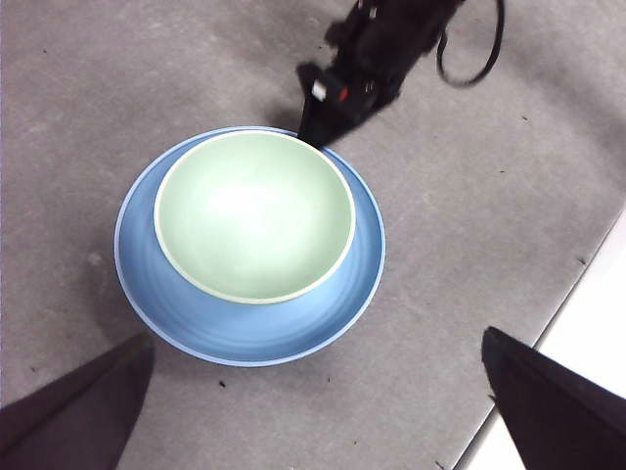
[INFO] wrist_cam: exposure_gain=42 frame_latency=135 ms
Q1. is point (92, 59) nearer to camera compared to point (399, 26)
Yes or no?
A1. no

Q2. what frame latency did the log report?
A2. The log reported a frame latency of 135 ms.

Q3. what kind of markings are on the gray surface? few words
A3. Scattered small dark specks

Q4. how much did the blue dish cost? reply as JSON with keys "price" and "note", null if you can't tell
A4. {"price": null, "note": "can't tell the price from a photo"}

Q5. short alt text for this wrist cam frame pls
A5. Pale green bowl on a blue dish

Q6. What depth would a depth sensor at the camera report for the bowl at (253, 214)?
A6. 13.5 in

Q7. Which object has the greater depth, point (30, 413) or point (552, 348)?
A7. point (552, 348)

